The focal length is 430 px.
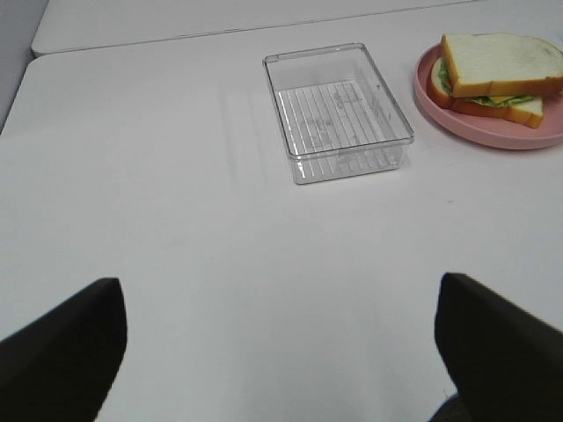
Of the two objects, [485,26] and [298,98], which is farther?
[485,26]

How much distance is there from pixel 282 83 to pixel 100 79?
261 millimetres

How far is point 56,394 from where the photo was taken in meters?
0.086

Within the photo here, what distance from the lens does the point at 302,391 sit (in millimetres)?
338

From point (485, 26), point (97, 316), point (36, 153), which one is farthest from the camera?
point (485, 26)

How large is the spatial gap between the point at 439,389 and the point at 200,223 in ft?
0.858

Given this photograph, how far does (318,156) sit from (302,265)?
11.6 centimetres

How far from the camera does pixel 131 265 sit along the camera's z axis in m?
0.418

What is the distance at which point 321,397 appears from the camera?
33.5 centimetres

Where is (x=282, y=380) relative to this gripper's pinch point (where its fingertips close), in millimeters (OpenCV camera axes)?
(2, 117, 223)

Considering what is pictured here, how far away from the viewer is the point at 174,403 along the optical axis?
0.336m

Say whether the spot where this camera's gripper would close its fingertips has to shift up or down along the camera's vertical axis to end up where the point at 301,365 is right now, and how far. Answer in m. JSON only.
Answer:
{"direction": "down", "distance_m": 0.108}

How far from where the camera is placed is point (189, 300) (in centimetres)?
39.2

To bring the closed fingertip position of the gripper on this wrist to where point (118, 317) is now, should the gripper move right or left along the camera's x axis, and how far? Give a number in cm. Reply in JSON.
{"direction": "left", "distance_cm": 4.2}

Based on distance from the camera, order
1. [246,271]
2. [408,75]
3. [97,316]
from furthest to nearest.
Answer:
[408,75]
[246,271]
[97,316]

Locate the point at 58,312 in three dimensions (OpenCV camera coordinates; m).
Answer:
(-0.048, 0.026, 0.095)

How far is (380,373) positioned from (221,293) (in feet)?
0.494

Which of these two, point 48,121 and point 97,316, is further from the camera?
point 48,121

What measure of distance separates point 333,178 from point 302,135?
0.262 feet

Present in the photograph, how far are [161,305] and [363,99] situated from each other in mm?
357

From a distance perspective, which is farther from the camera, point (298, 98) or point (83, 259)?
point (298, 98)

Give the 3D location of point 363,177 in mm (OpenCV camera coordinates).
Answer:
(93, -16, 481)

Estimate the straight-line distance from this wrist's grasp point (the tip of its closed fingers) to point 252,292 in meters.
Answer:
0.281

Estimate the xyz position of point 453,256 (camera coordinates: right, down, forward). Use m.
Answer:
(0.163, 0.061, 0.411)

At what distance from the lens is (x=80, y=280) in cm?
41.0

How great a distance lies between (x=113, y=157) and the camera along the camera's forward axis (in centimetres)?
51.5

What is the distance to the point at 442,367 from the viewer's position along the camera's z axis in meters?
0.346
